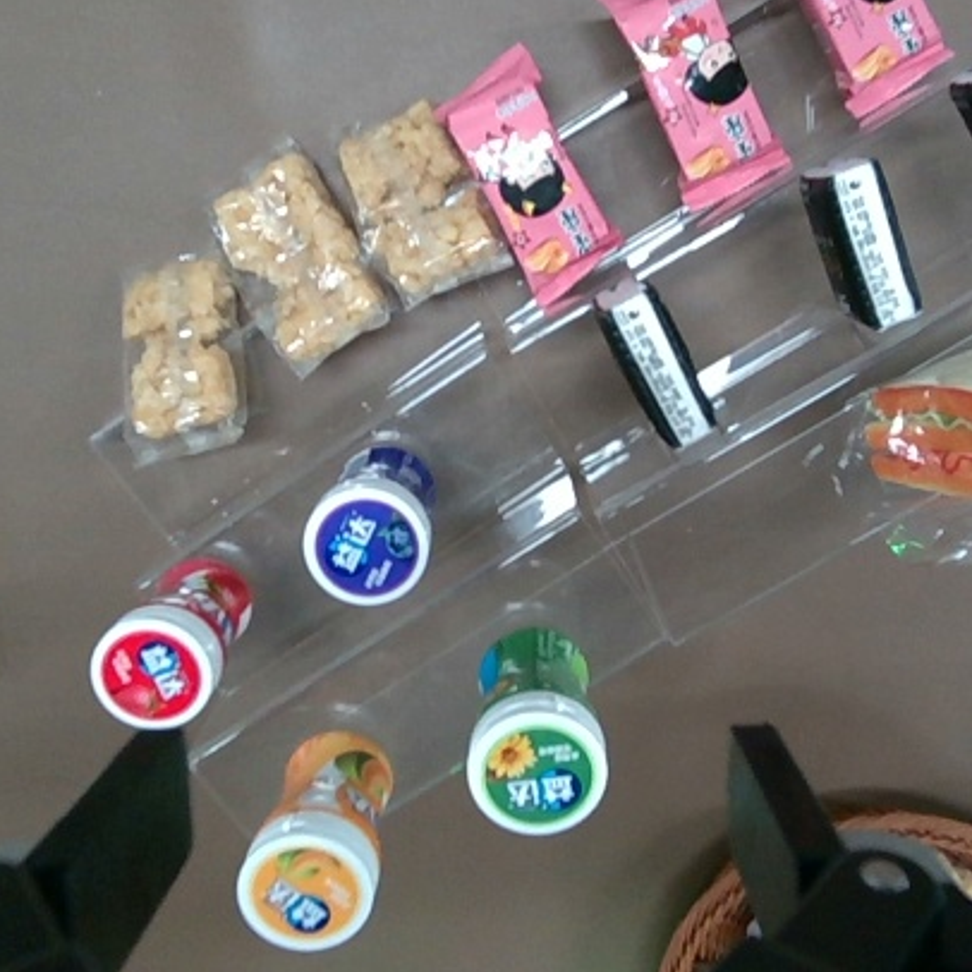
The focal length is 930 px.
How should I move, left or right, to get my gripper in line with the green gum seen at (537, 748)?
Right.
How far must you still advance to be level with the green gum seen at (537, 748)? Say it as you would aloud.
One hundred ninety-one millimetres.
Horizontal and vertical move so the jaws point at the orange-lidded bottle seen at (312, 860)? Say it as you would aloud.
Seventy-six millimetres left and one hundred forty-eight millimetres down.
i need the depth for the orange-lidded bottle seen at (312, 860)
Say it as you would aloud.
Three hundred sixty-four millimetres.
